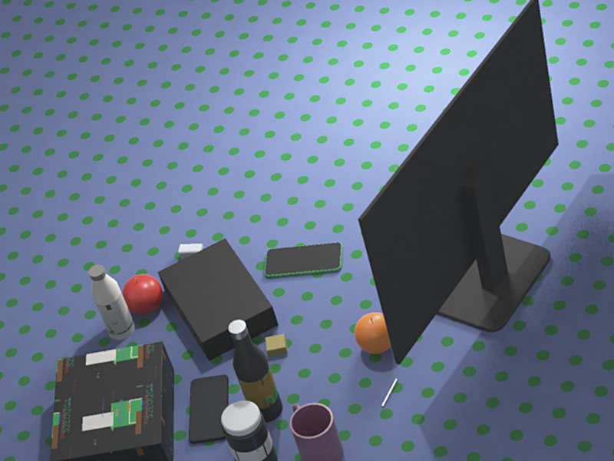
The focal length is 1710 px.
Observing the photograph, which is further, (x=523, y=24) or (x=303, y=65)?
(x=303, y=65)

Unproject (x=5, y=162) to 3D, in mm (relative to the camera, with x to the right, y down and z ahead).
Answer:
(-654, -147, 3718)

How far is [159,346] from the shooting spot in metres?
3.13

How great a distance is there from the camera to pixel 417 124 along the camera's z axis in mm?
3530

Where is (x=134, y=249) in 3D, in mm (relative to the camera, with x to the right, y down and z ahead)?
(-347, 38, 3447)

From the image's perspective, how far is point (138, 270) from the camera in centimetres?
340.4

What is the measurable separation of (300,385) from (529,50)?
73.0 cm

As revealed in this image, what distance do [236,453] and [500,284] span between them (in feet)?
1.97

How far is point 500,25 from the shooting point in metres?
3.69

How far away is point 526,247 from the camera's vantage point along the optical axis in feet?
10.56

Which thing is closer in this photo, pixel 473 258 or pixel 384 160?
pixel 473 258

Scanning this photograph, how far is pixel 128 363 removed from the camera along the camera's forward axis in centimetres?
311.8

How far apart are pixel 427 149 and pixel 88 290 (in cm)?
87.5

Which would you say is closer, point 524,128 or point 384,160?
point 524,128

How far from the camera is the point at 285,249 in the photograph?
3.35 metres

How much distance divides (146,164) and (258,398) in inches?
30.87

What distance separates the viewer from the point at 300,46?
378.6 centimetres
